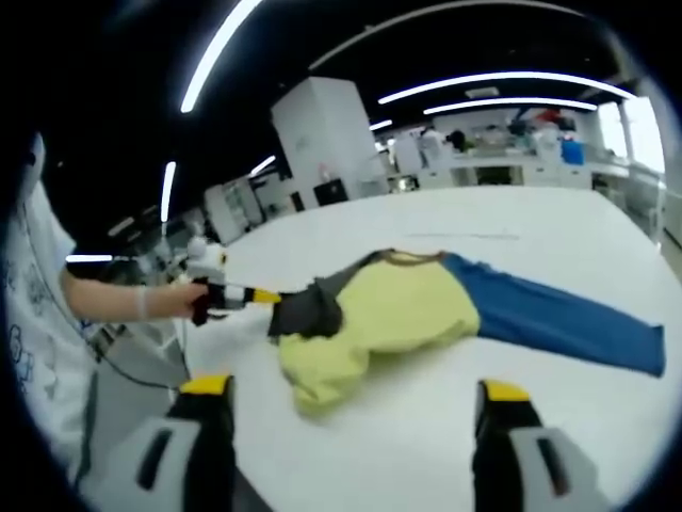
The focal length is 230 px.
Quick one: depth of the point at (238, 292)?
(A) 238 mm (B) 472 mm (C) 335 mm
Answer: C
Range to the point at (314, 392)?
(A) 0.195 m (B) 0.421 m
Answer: A
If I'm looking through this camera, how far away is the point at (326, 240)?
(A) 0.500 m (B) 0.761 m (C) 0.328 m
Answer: B
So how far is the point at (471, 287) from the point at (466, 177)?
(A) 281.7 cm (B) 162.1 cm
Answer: A
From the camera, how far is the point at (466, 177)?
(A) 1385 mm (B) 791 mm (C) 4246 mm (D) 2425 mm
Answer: D
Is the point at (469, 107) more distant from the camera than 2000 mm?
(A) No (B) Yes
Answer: B
